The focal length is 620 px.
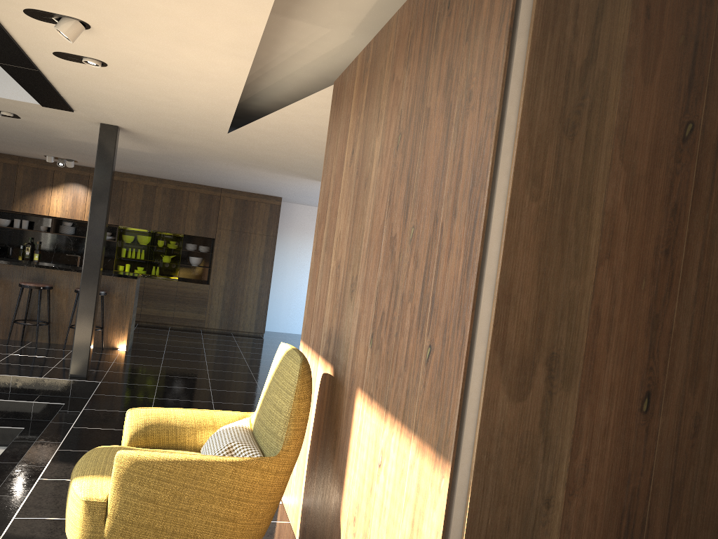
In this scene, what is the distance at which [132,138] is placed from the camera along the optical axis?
7278 millimetres

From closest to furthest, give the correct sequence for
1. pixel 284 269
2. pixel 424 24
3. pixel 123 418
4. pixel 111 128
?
pixel 424 24 < pixel 123 418 < pixel 111 128 < pixel 284 269

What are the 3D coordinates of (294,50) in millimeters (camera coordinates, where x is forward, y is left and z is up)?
(4448, 464, 1624)

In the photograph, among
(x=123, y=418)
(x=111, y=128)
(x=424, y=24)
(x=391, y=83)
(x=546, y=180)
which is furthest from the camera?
(x=111, y=128)

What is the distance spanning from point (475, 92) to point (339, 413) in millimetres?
1634

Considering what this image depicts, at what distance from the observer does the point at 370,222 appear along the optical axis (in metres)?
2.78

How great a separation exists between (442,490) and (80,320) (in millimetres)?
5774

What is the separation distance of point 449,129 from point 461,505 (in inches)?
45.5

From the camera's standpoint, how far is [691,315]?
1.90 meters

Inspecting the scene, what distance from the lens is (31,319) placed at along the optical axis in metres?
8.27

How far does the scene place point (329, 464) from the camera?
116 inches

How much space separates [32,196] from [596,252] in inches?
437

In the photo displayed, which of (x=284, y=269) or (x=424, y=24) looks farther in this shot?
(x=284, y=269)

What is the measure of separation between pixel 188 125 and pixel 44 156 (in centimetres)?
562

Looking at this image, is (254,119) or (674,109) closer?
(674,109)

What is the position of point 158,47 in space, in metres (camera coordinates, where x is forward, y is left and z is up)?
(3.75, 1.21, 1.39)

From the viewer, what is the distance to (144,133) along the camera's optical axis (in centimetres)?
684

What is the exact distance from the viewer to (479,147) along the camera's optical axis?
1787 millimetres

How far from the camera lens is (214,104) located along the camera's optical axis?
16.6ft

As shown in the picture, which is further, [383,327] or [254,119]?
[254,119]

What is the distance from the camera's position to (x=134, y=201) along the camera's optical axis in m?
11.2

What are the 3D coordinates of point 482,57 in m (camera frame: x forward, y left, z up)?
(1.85, -0.37, 0.66)

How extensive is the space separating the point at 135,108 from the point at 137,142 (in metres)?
2.02
